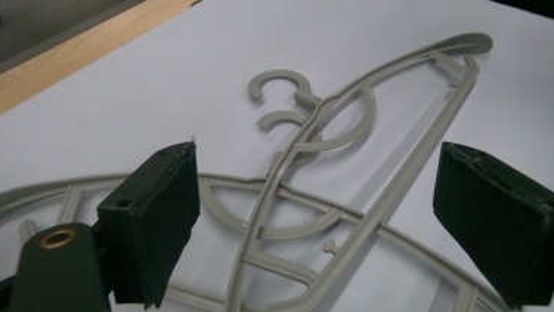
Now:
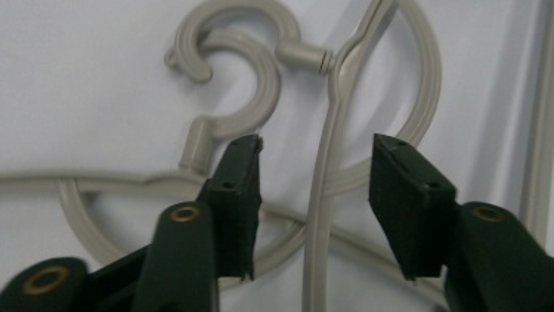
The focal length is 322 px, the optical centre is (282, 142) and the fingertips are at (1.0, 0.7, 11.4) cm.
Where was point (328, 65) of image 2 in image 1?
[316, 103]
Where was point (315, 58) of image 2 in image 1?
[310, 98]
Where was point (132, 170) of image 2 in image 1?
[237, 177]
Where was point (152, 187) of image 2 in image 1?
[251, 184]
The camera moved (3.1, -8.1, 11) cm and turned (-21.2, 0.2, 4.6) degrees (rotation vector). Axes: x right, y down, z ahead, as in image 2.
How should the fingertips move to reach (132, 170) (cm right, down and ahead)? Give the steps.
In image 1: (237, 177)
Lens distortion: small
With the camera's turn undone = (237, 177) rotated by (21.2, -0.2, -4.6) degrees = (233, 60)
Parallax in y = 60 − 170 = -110 px
Pixels from centre = 60 − 142 = -82 px
Depth = (focal length × move down − pixels from centre × move ahead) ÷ parallax = (322 × (-8.1) − (-82) × 11) ÷ (-110) = (-2608.2 − (-902)) ÷ (-110) = -1706.2 ÷ (-110) = 15.5 cm
Right of the camera = (x − centre x) × depth ÷ focal length = (132 − 282) × 15.5 ÷ 322 = -7.2 cm
Down from the camera = (y − centre y) × depth ÷ focal length = (170 − 142) × 15.5 ÷ 322 = 1.3 cm
Offset = (right, down, depth) − fingertips = (-7.2, 1.3, 15.5) − (1.0, 0.7, 11.4) = (-8.2, 0.6, 4.1) cm
Between the fingers? no
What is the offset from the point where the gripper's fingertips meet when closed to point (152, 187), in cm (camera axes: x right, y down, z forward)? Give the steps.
In image 1: (251, 184)
Lens distortion: small
With the camera's turn undone = (251, 184) rotated by (21.2, -0.2, -4.6) degrees = (248, 66)
Parallax in y = 66 − 187 = -121 px
Pixels from centre = 66 − 142 = -76 px
Depth = (focal length × move down − pixels from centre × move ahead) ÷ parallax = (322 × (-8.1) − (-76) × 11) ÷ (-121) = (-2608.2 − (-836)) ÷ (-121) = -1772.2 ÷ (-121) = 14.6 cm
Right of the camera = (x − centre x) × depth ÷ focal length = (152 − 282) × 14.6 ÷ 322 = -5.9 cm
Down from the camera = (y − centre y) × depth ÷ focal length = (187 − 142) × 14.6 ÷ 322 = 2.0 cm
Offset = (right, down, depth) − fingertips = (-5.9, 2.0, 14.6) − (1.0, 0.7, 11.4) = (-6.9, 1.3, 3.2) cm
Between the fingers? no
